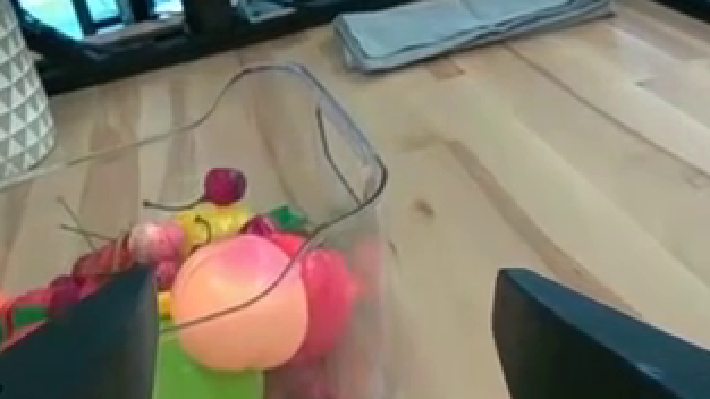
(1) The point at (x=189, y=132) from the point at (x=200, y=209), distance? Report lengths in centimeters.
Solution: 21.9
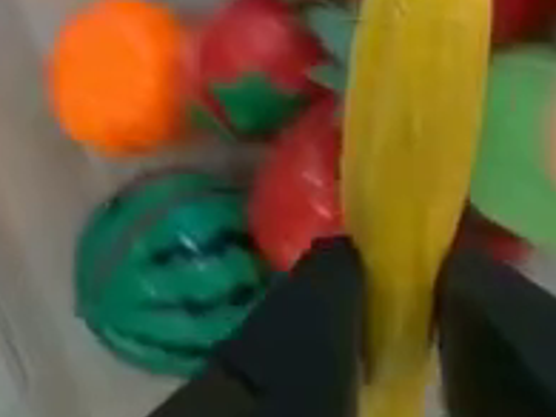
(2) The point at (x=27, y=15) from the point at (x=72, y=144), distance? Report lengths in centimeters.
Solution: 5.2
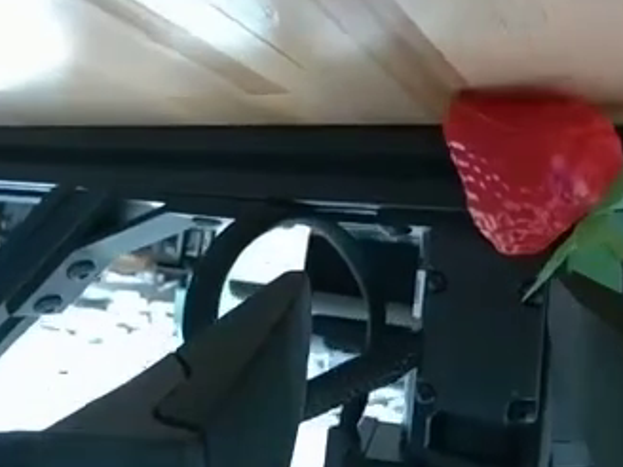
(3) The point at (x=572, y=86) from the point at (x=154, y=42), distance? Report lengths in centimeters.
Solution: 8.2
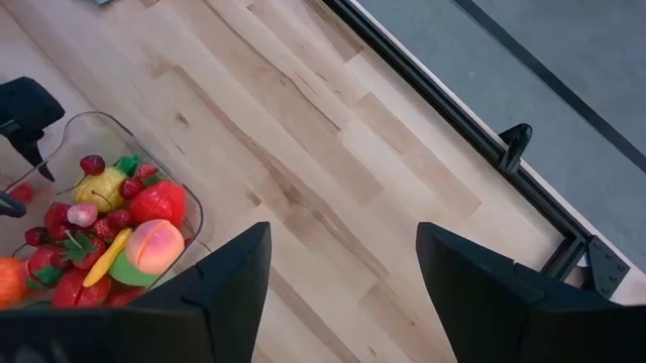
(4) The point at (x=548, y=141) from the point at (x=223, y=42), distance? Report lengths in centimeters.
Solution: 152.6
